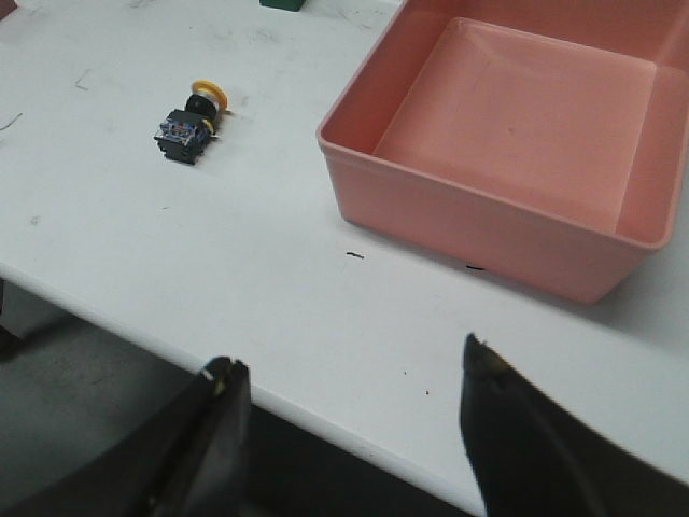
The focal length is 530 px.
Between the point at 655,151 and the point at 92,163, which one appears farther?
the point at 92,163

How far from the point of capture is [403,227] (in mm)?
424

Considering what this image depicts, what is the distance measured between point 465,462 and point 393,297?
0.420ft

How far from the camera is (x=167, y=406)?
0.295 ft

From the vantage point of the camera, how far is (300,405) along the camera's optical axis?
0.375 meters

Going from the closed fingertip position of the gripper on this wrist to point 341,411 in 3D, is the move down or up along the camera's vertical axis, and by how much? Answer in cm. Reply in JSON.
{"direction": "down", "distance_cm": 8.4}

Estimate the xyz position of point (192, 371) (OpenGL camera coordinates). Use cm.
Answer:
(-11.3, -9.4, -40.2)

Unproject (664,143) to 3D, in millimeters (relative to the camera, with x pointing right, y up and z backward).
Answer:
(245, 77, -406)

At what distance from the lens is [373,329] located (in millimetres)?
404

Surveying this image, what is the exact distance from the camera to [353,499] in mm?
1028

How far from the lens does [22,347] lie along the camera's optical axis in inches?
48.86

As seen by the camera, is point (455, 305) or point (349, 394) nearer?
point (349, 394)

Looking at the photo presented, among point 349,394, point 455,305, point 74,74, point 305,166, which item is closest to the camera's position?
point 349,394

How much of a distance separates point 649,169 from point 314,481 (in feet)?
2.866

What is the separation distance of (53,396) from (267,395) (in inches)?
39.62

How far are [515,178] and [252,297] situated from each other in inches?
9.86

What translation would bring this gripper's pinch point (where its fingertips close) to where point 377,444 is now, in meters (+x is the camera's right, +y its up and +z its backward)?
(0.021, -0.102, -0.242)

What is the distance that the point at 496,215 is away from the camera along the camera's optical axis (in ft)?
1.161

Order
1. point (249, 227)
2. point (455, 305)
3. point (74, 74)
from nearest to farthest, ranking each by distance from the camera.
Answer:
point (455, 305) → point (249, 227) → point (74, 74)

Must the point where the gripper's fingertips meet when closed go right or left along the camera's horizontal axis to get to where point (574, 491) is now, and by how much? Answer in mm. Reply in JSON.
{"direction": "right", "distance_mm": 25}

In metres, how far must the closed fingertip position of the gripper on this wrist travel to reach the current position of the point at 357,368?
0.277

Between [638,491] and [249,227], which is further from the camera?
[249,227]

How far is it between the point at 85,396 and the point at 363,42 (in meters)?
0.993

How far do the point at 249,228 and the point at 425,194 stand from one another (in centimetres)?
16.8

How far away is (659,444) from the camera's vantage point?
350mm

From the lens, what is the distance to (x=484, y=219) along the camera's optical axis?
36.4 centimetres

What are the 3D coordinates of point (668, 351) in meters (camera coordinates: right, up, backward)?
(0.233, -0.075, -0.382)
